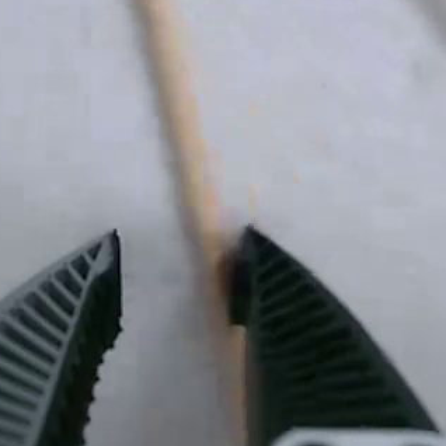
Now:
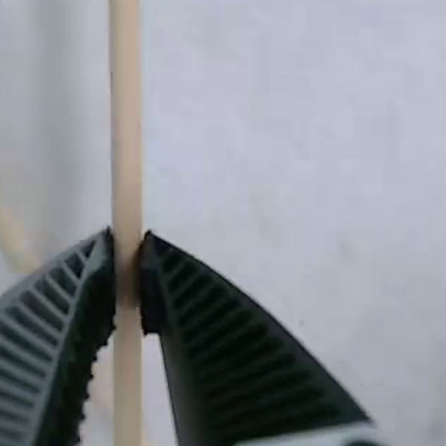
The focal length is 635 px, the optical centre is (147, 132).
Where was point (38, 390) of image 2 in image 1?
on the gripper
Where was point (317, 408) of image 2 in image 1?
on the gripper
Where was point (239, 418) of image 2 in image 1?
on the gripper
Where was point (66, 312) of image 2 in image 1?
on the gripper
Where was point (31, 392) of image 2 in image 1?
on the gripper
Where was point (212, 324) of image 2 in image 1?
on the gripper
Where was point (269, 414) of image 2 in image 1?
on the gripper
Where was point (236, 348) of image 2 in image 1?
on the gripper
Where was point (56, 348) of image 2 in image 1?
on the gripper
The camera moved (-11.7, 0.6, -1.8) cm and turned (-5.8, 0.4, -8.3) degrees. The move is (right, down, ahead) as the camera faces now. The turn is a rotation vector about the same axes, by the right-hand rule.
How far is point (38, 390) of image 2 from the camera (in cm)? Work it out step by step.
Match in image 1: it moves with the camera, so can't triangulate
Estimated depth ≈ 9.2 cm
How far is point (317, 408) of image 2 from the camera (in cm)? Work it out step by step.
Match in image 1: it moves with the camera, so can't triangulate
Estimated depth ≈ 8.9 cm
